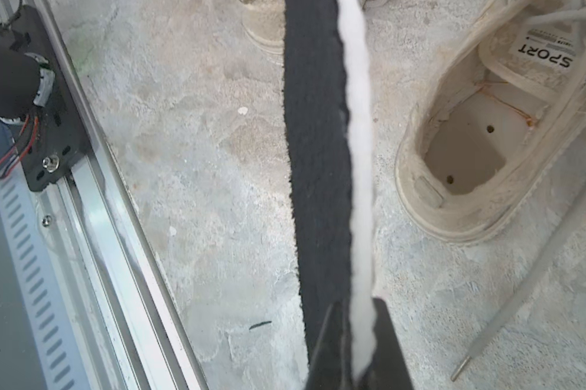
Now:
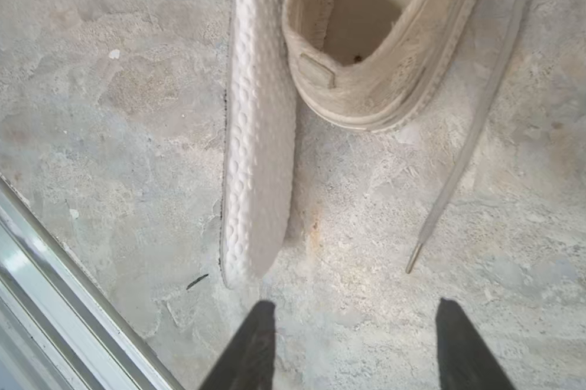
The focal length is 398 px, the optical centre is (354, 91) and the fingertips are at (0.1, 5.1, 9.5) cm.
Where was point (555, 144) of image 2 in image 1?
out of view
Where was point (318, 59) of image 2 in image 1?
[434, 185]
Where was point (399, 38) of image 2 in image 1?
[499, 183]
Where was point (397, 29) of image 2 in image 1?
[499, 175]
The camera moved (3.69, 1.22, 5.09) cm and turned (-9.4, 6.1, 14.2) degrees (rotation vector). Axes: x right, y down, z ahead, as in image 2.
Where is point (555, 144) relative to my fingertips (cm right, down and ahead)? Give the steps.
In image 1: out of view, so can't triangulate
Estimated depth ≈ 21.1 cm
Right of the camera ≈ 10.7 cm
Down from the camera ≈ 2.6 cm
From the fingertips = (right, down, depth) − fingertips = (10.7, 2.6, 21.1) − (0.1, 5.1, 9.5) = (10.6, -2.5, 11.6) cm
Between the fingers? no
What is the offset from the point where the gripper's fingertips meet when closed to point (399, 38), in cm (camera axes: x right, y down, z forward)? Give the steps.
In image 1: (499, 183)
Lens distortion: small
Without the rotation = (499, 183) rotated by (9.4, -6.1, -14.2) degrees = (460, 84)
Parallax in x = 460 − 399 = 61 px
Pixels from centre = 460 − 354 = 106 px
Depth = (focal length × move right − pixels from centre × move ahead) / parallax = (398 × 3.69 − 106 × 5.09) / 61 = (1468.62 − 539.54) / 61 = 929.08 / 61 = 15.2 cm
Right of the camera = (x − centre x) × depth / focal length = (399 − 354) × 15.2 / 398 = 1.7 cm
Down from the camera = (y − centre y) × depth / focal length = (38 − 91) × 15.2 / 398 = -2.0 cm
From the fingertips = (right, down, depth) − fingertips = (1.7, -2.0, 15.2) − (0.1, 5.1, 9.5) = (1.6, -7.1, 5.7) cm
Between the fingers? no
